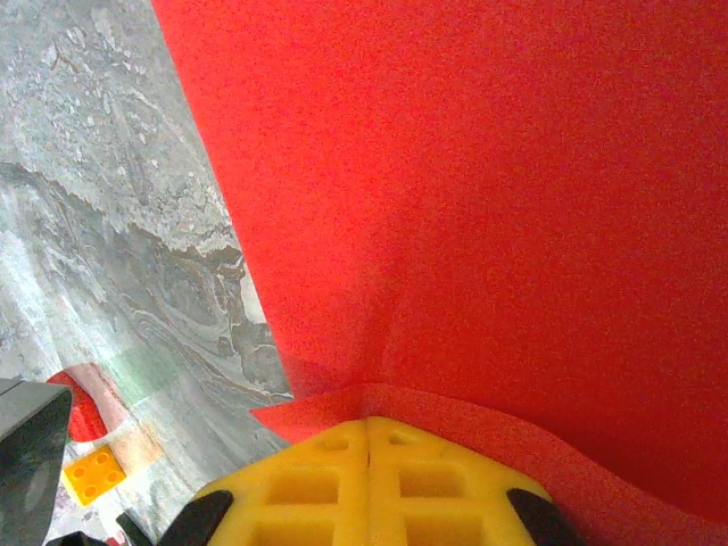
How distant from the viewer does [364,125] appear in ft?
0.214

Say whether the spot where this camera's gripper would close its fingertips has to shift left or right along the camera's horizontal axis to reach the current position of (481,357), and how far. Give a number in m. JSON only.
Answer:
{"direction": "right", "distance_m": 0.017}

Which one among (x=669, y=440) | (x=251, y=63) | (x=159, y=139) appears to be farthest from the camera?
(x=159, y=139)

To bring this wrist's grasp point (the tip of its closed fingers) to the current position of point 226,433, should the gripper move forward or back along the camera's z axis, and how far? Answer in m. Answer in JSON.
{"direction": "forward", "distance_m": 0.062}

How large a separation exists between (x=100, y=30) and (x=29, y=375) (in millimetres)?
583

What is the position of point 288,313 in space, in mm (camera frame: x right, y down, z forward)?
(-17, 9, 99)

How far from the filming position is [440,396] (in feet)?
0.249

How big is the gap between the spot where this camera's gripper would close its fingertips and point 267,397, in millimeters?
40

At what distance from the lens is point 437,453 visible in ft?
0.244

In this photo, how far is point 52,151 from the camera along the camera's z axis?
0.164m

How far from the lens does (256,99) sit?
79mm

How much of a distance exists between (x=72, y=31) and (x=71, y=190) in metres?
0.069

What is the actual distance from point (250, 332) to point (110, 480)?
1.020ft

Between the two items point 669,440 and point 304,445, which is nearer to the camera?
point 669,440

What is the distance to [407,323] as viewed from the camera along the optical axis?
0.247 ft

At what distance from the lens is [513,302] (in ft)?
0.198

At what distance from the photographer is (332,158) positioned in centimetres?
7.2

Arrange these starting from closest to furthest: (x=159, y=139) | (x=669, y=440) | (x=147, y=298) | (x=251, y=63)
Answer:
(x=669, y=440)
(x=251, y=63)
(x=159, y=139)
(x=147, y=298)

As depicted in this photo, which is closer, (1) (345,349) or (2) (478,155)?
(2) (478,155)

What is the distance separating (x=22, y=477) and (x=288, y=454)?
6.7 cm

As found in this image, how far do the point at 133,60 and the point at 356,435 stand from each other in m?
0.097

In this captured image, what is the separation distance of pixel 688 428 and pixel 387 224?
0.153 ft

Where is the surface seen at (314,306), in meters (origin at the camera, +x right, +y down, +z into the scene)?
(-0.010, 0.007, 0.091)

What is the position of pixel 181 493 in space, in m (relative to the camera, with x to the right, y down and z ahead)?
(-0.099, 0.119, 0.238)

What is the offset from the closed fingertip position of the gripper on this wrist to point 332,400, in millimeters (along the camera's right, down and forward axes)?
(-8, -8, 3)

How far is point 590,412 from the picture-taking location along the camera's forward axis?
0.059 m
